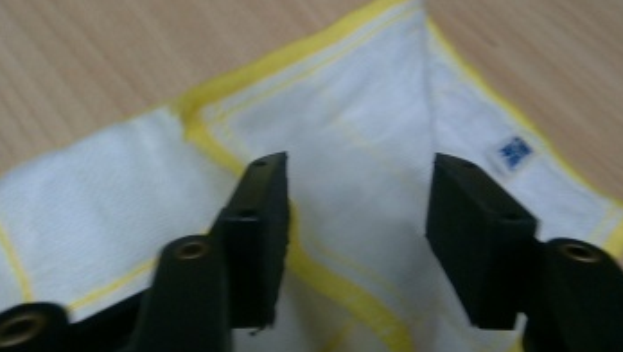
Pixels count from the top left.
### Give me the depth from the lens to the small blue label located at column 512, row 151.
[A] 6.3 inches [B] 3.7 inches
[A] 6.3 inches

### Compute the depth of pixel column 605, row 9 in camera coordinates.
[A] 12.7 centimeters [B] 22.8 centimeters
[B] 22.8 centimeters

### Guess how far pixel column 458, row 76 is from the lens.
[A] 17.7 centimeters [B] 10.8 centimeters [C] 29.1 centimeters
[A] 17.7 centimeters

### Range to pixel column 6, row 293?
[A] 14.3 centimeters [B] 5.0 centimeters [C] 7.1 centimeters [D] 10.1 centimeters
[D] 10.1 centimeters

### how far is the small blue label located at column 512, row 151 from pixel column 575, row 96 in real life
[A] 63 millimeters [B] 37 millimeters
[A] 63 millimeters

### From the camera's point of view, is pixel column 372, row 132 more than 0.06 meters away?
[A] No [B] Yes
[B] Yes

